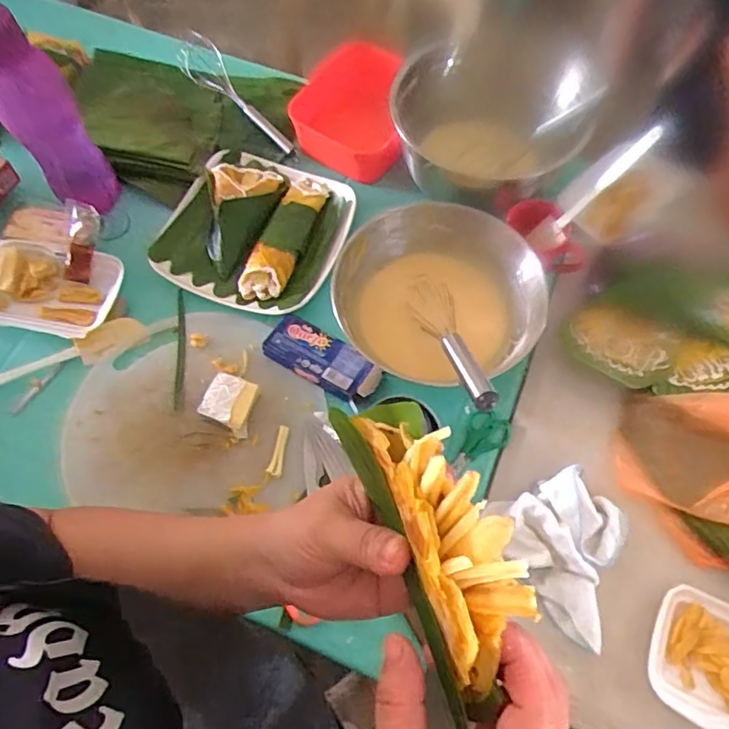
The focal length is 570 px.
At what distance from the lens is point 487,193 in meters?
0.724

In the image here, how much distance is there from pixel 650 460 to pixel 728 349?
0.170 m

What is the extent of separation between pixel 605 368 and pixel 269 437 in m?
0.405

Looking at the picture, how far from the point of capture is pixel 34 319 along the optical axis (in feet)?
2.553

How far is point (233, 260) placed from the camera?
800mm

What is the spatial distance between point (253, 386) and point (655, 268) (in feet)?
1.724

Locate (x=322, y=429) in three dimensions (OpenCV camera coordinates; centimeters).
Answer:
(-5.0, 7.7, 68.2)

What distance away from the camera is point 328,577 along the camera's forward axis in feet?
1.027

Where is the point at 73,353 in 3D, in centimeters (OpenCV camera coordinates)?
(-38.3, -1.4, 74.9)

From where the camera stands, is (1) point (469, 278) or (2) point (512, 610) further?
(1) point (469, 278)

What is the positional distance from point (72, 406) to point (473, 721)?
62.5cm

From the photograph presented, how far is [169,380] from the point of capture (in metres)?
0.721

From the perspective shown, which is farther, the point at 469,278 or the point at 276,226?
the point at 276,226

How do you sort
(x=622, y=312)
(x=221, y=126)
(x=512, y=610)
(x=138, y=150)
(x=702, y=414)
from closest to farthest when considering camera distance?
(x=512, y=610), (x=702, y=414), (x=622, y=312), (x=138, y=150), (x=221, y=126)

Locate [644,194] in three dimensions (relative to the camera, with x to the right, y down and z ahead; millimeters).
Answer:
(392, -238, 800)

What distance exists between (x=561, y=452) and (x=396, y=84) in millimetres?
501

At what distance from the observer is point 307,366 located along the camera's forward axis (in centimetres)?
70.4

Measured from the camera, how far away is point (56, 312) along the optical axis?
0.790 m

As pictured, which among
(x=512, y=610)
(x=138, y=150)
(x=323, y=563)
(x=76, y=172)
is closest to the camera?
(x=512, y=610)

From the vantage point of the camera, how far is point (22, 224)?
33.10 inches

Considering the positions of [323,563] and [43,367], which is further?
[43,367]

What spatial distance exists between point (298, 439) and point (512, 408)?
0.263m

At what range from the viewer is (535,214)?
74.6 cm
